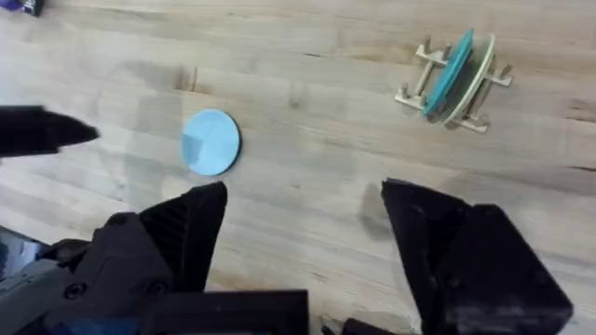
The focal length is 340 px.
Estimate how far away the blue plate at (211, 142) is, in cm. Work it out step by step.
True size ≈ 11.6 cm
Edges: (211, 109), (211, 176)
Size in pixels = 176 - 109 = 67 px
Distance = focal length * true size / size in pixels = 340 * 11.6 / 67 = 58.9 cm
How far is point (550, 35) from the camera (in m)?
0.440
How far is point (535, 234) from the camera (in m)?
0.433
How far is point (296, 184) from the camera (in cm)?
53.9
